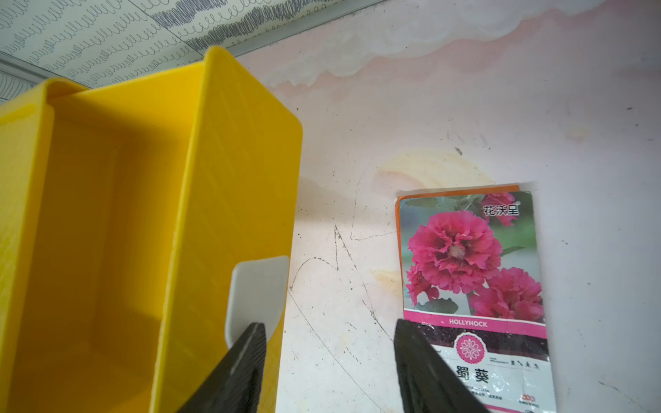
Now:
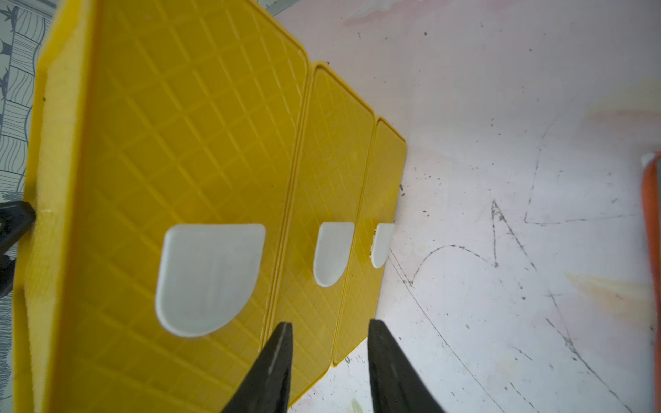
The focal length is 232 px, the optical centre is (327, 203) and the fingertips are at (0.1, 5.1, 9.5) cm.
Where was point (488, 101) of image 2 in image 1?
[331, 159]
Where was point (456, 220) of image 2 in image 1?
[316, 239]
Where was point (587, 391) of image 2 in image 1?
[381, 342]
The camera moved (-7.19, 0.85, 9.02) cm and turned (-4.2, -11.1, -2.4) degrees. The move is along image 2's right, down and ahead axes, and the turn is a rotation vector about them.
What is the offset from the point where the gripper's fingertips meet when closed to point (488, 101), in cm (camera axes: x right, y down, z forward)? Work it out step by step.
Match in image 1: (331, 159)
Lens distortion: small
With the camera's turn undone = (331, 159) rotated by (4.2, 11.1, 2.4) degrees = (379, 141)
Parallax in x = 379 - 488 = -109 px
Pixels from centre = 379 - 327 = 52 px
Depth = (focal length × move right - pixels from centre × move ahead) / parallax = (232 × (-7.19) - 52 × 9.02) / (-109) = (-1668.08 - 469.04) / (-109) = -2137.12 / (-109) = 19.6 cm
Right of the camera ≈ 13.7 cm
Down from the camera ≈ -8.0 cm
From the fingertips = (right, down, depth) - fingertips = (13.7, -8.0, 19.6) - (0.1, 5.1, 9.5) = (13.6, -13.1, 10.1) cm
Between the fingers? no
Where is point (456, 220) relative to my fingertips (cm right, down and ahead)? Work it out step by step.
Match in image 1: (316, 239)
Lens distortion: small
With the camera's turn undone = (316, 239) rotated by (4.2, 11.1, 2.4) degrees = (360, 222)
Parallax in x = 360 - 456 = -96 px
Pixels from centre = 360 - 327 = 33 px
Depth = (focal length × move right - pixels from centre × move ahead) / parallax = (232 × (-7.19) - 33 × 9.02) / (-96) = (-1668.08 - 297.66) / (-96) = -1965.74 / (-96) = 20.5 cm
Right of the camera = (x - centre x) × depth / focal length = (456 - 327) × 20.5 / 232 = 11.4 cm
Down from the camera = (y - centre y) × depth / focal length = (220 - 203) × 20.5 / 232 = 1.5 cm
From the fingertips = (right, down, depth) - fingertips = (11.4, 1.5, 20.5) - (0.1, 5.1, 9.5) = (11.3, -3.6, 11.0) cm
Between the fingers? no
